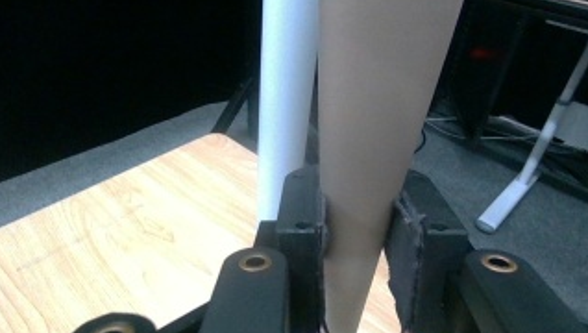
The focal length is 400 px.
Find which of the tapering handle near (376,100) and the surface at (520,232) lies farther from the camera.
surface at (520,232)
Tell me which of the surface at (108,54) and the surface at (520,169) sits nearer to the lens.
surface at (108,54)
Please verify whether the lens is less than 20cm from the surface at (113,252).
no
